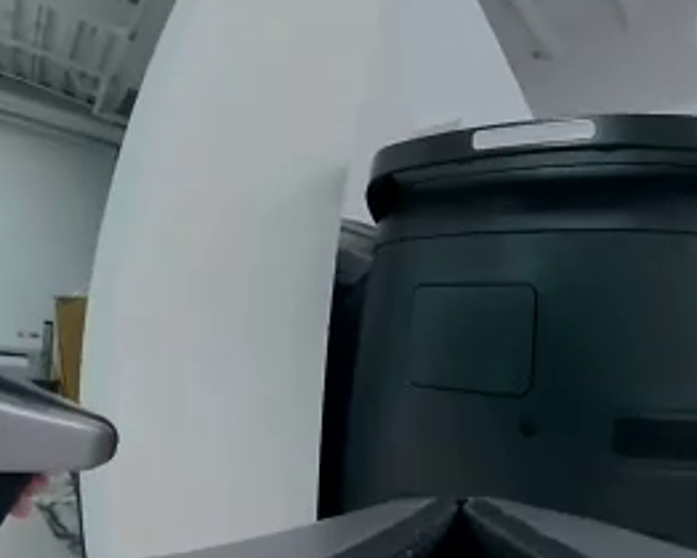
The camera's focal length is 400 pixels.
Input: farther from camera: the surface at 288,522 than the surface at 160,450? Reply YES or NO.
Output: YES
Input: Work out whether the surface at 187,447 or the surface at 693,99 is the more distant one. Use a full sentence.
Output: In this photo, of the surface at 187,447 and the surface at 693,99, the more distant one is the surface at 693,99.
Input: Are the camera and the surface at 184,484 separated by more than 490 millimetres? Reply YES or NO.
Output: NO
Input: Tell me the distance from the viewpoint to the surface at 565,59. No need to be exact. Use a full sentence.
Output: Looking through the camera, the surface at 565,59 is about 5085 millimetres away.
Input: how far away is the surface at 685,383 from the camera in this shot
No need to be exact. Use a full sentence.
Output: The surface at 685,383 is at a depth of 293 millimetres.
Input: Estimate how far the surface at 288,522 lies from the surface at 160,450 in the physical scene. No need to be exact. Use a full sentence.
Output: The 3D distance between the surface at 160,450 and the surface at 288,522 comes to 182 millimetres.
